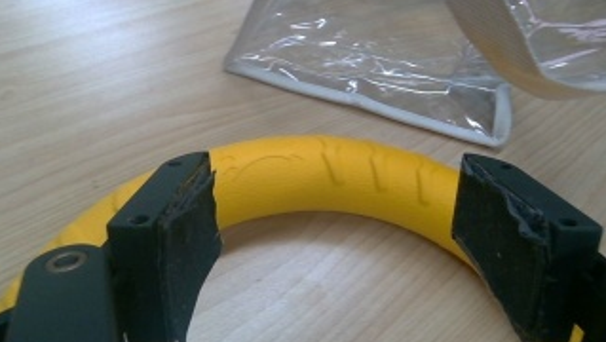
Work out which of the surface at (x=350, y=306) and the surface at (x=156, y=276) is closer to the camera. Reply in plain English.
the surface at (x=156, y=276)
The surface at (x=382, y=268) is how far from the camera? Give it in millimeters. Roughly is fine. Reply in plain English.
Estimated at 223 mm.
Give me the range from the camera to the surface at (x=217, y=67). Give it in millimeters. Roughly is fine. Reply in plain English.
Close to 301 mm.
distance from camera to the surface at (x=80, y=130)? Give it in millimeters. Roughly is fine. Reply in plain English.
Estimated at 249 mm.
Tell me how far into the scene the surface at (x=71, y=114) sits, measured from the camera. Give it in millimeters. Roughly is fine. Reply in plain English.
The camera is 255 mm from the surface at (x=71, y=114).
